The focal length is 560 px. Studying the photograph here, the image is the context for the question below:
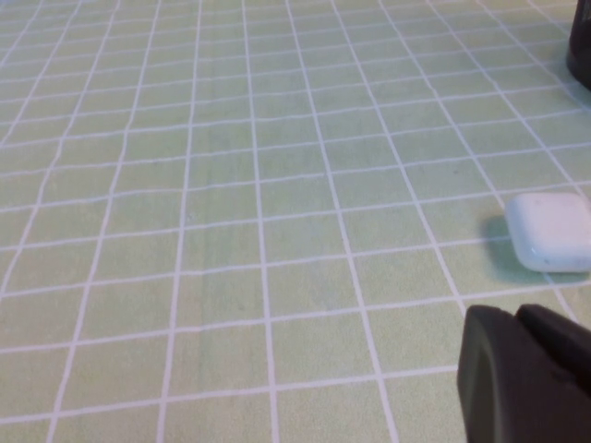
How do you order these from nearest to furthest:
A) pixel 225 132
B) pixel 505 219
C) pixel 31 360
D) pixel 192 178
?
pixel 31 360, pixel 505 219, pixel 192 178, pixel 225 132

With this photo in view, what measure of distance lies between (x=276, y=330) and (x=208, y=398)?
0.047 meters

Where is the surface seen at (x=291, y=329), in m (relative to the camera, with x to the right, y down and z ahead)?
(0.000, 0.050, 0.275)

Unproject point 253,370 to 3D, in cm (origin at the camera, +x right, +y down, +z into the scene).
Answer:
(-1.8, 6.6, 25.9)

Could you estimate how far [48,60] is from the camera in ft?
1.748

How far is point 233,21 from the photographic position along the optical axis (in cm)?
58.1

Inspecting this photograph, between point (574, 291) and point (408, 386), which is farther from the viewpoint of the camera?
point (574, 291)

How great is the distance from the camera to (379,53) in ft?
1.650

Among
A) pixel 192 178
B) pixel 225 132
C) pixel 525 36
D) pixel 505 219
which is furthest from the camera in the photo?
pixel 525 36

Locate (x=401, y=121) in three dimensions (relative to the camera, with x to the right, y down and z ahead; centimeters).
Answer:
(8.1, -8.0, 41.2)

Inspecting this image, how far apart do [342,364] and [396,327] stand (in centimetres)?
3.4

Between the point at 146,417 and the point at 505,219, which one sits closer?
the point at 146,417

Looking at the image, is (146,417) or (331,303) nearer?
(146,417)

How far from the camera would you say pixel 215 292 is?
0.976 ft

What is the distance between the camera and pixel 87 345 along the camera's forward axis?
0.277m

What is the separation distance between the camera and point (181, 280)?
12.03 inches

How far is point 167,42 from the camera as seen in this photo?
549 mm

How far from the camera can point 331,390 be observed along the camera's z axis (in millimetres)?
248

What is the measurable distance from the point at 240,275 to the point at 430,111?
21.0 centimetres

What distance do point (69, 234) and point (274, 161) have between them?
0.140 m

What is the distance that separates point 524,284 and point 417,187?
9.4 centimetres

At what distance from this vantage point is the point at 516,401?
0.239 feet

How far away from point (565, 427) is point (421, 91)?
407 millimetres
